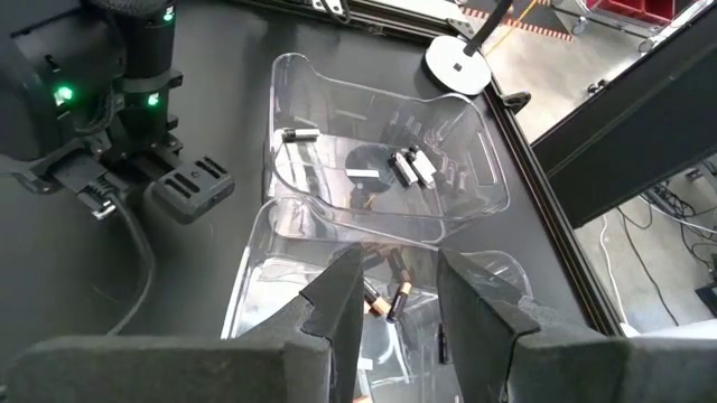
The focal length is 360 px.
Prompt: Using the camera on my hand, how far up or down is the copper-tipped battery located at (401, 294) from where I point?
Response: Down by 16.4 cm

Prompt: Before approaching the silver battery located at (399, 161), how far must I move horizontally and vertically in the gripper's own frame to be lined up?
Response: Right by 3.4 cm and down by 5.9 cm

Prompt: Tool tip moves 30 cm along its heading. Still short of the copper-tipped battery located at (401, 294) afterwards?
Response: No

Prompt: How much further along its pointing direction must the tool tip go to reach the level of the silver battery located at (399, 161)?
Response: 36.8 cm

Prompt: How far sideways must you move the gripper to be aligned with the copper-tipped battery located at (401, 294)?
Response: Right by 2.7 cm

